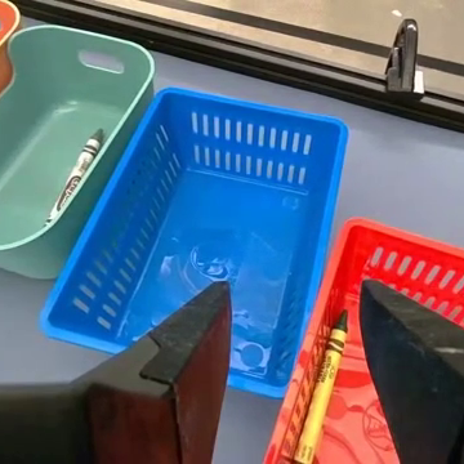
If only the right half of the picture were blacked out, would the yellow crayon be mostly blacked out too?
=> yes
Suppose the yellow crayon gets flicked horizontally so it leaves the picture as soon as possible. Does it go right or left?
=> right
